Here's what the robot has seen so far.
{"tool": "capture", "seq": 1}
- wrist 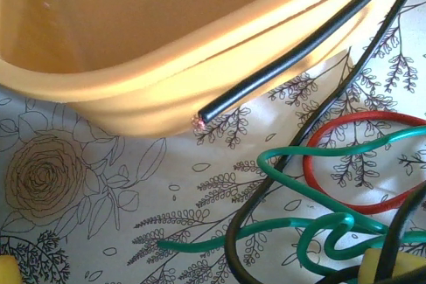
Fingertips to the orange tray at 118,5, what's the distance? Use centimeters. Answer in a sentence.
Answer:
The fingertips are 13.1 centimetres from the orange tray at 118,5.
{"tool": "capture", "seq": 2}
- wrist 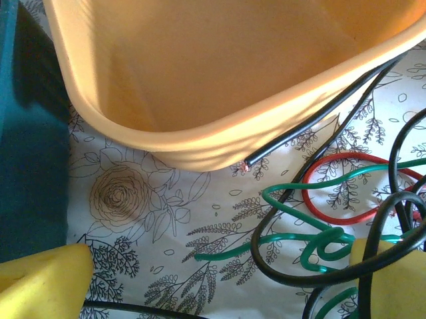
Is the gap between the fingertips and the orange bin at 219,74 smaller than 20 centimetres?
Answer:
yes
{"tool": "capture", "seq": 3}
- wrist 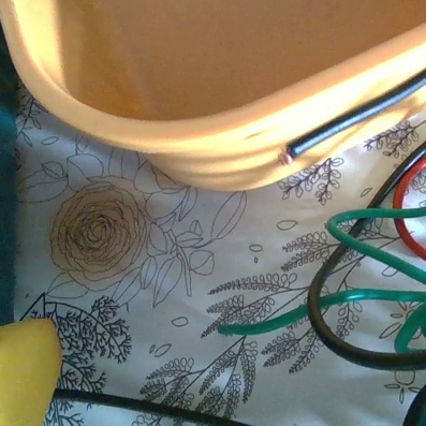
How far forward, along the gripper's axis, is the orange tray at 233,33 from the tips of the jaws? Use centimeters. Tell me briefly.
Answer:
Around 11.2 centimetres to go.
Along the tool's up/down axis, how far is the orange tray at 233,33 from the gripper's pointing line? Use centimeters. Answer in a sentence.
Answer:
Moving 5.3 centimetres up aligns it.
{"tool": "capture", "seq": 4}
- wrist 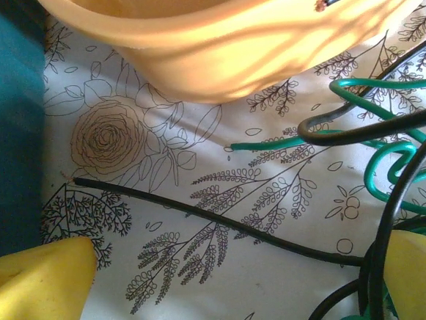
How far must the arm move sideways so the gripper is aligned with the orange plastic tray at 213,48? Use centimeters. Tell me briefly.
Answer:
Approximately 0.7 centimetres to the left.
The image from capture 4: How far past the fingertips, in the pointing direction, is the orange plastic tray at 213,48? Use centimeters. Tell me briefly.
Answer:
Estimated 1.5 centimetres.
